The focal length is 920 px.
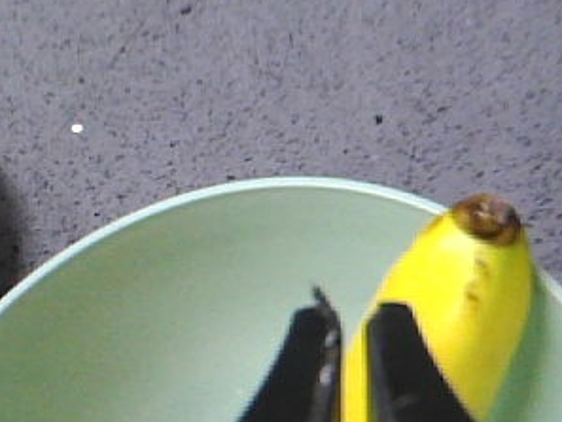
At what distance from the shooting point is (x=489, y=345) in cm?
23.9

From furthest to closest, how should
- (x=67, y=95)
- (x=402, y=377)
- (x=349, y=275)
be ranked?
(x=67, y=95)
(x=349, y=275)
(x=402, y=377)

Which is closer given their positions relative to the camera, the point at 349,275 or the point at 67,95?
the point at 349,275

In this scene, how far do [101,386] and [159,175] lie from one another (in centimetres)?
13.4

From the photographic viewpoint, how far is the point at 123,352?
0.31 metres

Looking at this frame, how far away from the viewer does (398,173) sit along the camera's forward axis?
39.4cm

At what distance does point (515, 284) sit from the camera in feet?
0.77

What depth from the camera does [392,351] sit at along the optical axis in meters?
0.10

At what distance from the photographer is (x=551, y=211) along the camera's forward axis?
1.216 ft

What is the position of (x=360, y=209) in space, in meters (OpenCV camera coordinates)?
(0.023, -0.001, 0.273)

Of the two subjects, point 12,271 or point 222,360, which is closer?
point 222,360

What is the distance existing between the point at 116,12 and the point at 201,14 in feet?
0.15

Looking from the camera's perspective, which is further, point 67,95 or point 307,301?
point 67,95

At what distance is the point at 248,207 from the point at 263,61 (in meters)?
0.18

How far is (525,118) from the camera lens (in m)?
0.40

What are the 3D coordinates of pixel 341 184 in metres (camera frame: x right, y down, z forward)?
(0.018, -0.008, 0.273)

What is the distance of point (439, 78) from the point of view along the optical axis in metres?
0.42

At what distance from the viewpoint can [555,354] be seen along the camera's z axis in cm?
24.9

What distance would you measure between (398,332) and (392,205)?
0.17 metres

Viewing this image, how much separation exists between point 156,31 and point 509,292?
29.2 cm

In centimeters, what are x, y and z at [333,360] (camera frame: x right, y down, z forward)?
(0.6, 1.6, 9.9)

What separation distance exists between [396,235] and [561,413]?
0.216 feet

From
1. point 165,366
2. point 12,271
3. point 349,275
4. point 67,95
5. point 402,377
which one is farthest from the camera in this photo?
point 67,95
